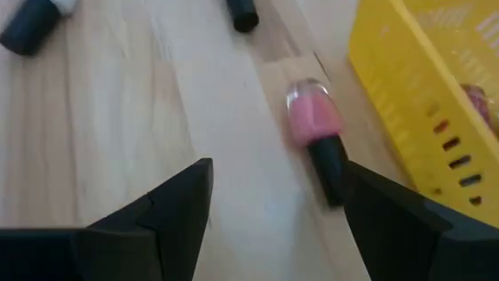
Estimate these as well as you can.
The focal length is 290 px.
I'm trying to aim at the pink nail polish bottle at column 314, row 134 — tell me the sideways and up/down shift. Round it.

2 centimeters right, then 0 centimeters up

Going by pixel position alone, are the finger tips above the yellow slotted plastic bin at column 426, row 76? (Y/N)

N

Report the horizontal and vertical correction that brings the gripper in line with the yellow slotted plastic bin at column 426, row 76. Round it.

6 centimeters right, then 3 centimeters up

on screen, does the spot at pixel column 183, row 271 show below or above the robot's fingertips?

below

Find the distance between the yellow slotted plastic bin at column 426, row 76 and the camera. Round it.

11 centimeters

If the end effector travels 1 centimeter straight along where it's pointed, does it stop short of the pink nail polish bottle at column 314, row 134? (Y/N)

Y

